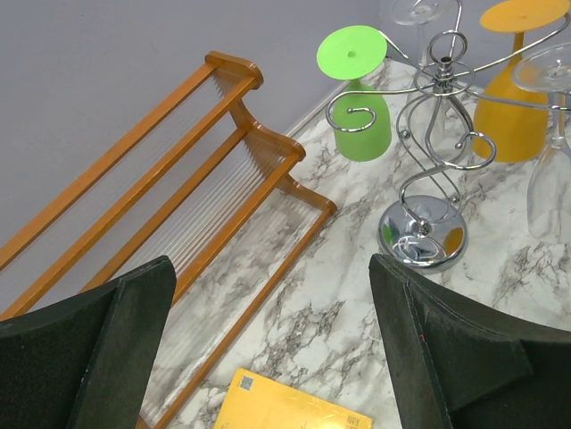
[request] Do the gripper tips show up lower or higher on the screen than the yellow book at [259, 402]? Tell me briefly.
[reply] The gripper tips are higher in the picture.
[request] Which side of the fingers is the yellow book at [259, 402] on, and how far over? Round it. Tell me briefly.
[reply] Probably 4 cm to the left.
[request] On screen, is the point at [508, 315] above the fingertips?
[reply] No.
